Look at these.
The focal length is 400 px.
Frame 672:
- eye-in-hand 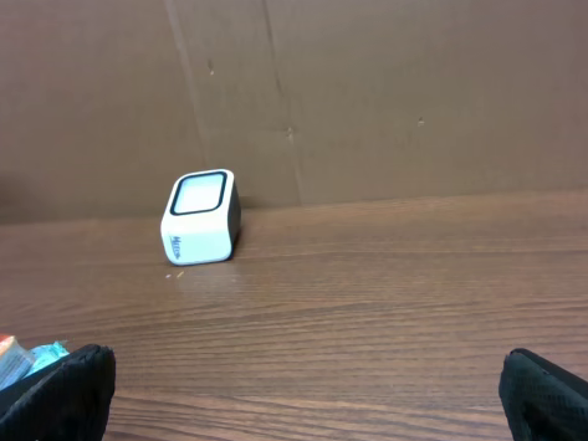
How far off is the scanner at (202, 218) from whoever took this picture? I'd estimate 0.517 m.
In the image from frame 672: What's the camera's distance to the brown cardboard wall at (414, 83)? The brown cardboard wall at (414, 83) sits about 0.539 m away.
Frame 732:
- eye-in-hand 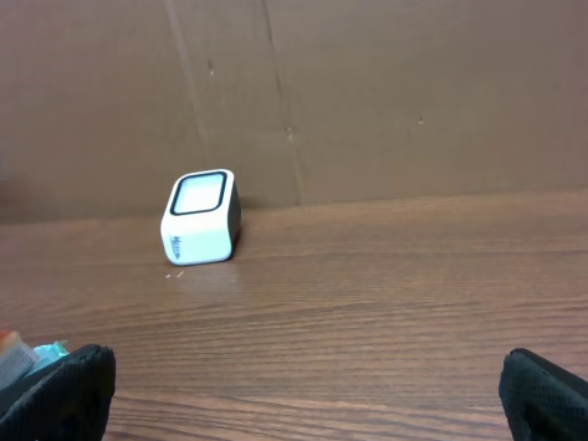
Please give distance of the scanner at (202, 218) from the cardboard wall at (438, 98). Somewhere around 0.353 m.
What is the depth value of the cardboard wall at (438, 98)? Depth: 0.540 m.
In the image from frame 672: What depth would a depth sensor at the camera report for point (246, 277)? About 0.486 m from the camera.
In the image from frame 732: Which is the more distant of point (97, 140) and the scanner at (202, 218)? Point (97, 140) lies farther out.
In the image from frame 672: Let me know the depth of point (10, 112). Point (10, 112) sits about 0.724 m away.
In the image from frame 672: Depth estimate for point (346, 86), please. It's 0.563 m away.
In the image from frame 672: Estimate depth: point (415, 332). The depth is 0.354 m.
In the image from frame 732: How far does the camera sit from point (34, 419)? Around 0.071 m.
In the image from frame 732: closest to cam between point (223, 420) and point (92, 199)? Point (223, 420), it seems.
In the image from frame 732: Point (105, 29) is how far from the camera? Depth: 0.612 m.
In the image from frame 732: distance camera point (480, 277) Maybe 0.407 m.
